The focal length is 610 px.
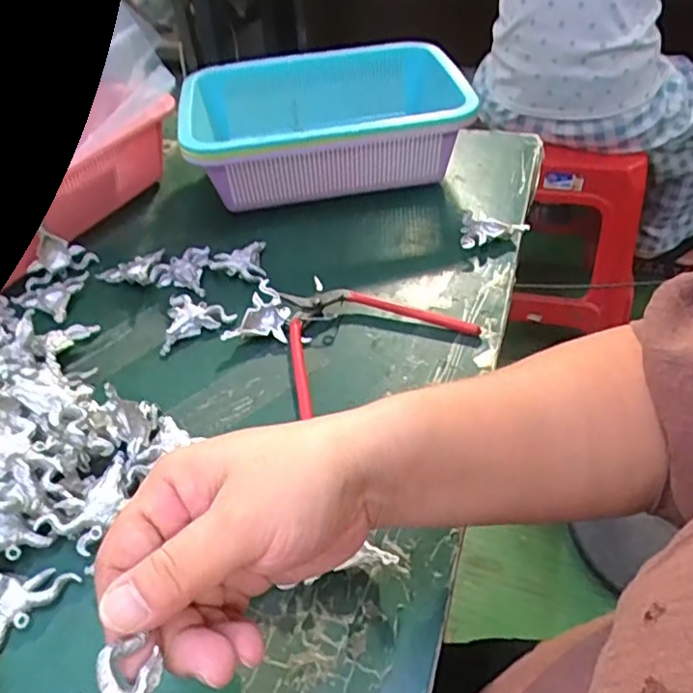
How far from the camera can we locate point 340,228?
552 millimetres

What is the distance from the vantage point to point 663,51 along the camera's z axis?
3.450 feet

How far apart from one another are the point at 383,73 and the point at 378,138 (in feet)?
0.47

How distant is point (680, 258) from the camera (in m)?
1.59

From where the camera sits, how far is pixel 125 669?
0.20 metres

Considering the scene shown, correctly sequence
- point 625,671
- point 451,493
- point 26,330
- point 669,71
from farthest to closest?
point 669,71 > point 26,330 > point 451,493 > point 625,671

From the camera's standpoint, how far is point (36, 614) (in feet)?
1.02

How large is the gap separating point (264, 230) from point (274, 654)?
1.197 feet

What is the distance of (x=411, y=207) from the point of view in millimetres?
567

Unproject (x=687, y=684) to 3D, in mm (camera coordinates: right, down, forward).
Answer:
(89, 88, 158)

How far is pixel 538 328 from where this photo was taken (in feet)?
4.25

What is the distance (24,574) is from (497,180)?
1.648ft

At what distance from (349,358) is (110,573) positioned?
24.4 cm

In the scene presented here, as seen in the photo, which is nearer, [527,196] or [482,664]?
[482,664]

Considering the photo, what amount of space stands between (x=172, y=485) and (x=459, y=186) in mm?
447

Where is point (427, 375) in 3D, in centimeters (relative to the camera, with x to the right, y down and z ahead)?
(5.5, 2.0, 41.4)

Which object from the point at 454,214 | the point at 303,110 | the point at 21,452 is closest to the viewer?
the point at 21,452

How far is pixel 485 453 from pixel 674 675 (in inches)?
4.46

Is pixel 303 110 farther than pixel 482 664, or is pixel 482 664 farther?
pixel 303 110

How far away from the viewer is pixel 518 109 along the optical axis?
1088 mm

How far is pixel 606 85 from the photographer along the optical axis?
99.1 centimetres

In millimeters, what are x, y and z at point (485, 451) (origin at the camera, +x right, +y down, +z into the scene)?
(61, 46, 265)

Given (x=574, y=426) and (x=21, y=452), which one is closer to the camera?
(x=574, y=426)
